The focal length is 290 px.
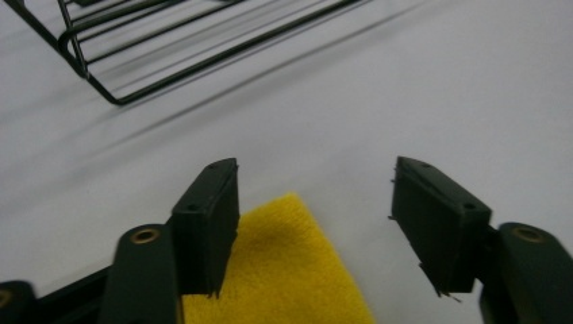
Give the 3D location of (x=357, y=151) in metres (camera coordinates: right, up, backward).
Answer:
(0.036, 0.005, -0.151)

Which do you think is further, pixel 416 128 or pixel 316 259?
pixel 416 128

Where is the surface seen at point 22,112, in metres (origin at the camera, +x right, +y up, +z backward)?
(-0.157, 0.029, -0.173)

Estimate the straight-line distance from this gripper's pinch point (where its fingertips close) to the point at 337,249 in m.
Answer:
0.037

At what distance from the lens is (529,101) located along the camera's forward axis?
158 mm

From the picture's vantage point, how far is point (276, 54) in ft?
0.601

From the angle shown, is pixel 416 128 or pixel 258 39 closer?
pixel 416 128

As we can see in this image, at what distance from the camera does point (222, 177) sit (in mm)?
85

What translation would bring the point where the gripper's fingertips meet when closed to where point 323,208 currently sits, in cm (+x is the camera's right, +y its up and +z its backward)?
(0.8, -1.4, -2.5)

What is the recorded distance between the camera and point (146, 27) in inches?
7.90

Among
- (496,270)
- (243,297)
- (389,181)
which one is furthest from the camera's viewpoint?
(389,181)

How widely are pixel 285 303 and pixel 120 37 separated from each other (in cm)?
19.7

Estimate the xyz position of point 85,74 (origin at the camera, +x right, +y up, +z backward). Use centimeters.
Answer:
(-9.4, 4.1, -13.5)

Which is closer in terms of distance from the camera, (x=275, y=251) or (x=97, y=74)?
(x=275, y=251)

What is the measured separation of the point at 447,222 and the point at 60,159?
0.185 meters

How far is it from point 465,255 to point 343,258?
64mm

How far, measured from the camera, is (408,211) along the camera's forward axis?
0.091 m

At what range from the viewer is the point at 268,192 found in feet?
0.471

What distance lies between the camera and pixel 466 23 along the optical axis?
186 millimetres

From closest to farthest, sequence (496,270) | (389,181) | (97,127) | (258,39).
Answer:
(496,270) → (389,181) → (97,127) → (258,39)

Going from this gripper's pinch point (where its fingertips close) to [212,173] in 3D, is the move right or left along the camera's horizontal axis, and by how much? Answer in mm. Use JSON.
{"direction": "left", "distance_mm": 32}

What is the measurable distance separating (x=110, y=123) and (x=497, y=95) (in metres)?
0.218

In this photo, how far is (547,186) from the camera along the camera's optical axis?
0.137 meters

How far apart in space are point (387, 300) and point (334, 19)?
6.67 inches

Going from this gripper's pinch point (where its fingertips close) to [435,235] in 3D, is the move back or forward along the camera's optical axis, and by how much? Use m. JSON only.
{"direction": "back", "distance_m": 0.036}

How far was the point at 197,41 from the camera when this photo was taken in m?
0.192

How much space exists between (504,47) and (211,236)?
0.203 metres
